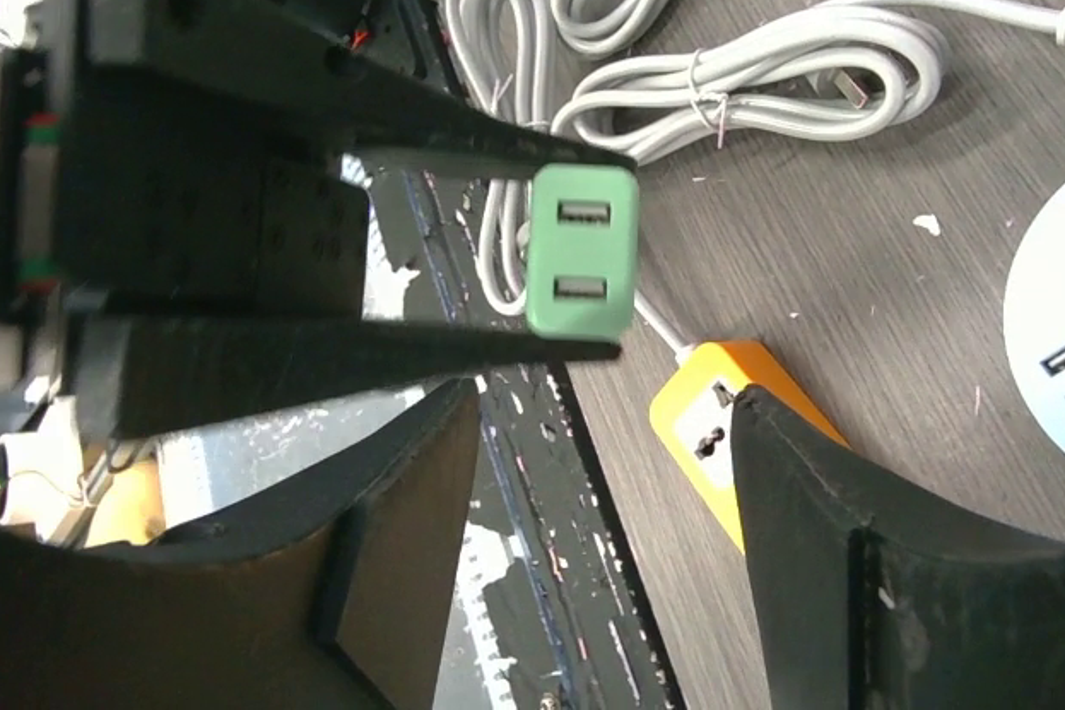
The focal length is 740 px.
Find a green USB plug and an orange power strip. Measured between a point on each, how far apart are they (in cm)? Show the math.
Green USB plug: at (585, 195), depth ≈ 17.3 cm
Orange power strip: at (691, 409), depth ≈ 29.6 cm
Gap in the image plane ≈ 7.6 cm
Depth gap = 29.6 - 17.3 = 12.3 cm
Straight-line distance = sqrt(gap in the image plane^2 + depth gap^2) = sqrt(7.6^2 + 12.3^2) = 14.5 cm
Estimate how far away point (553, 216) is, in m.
0.173
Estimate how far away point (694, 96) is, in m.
0.294
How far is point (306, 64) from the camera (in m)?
0.148
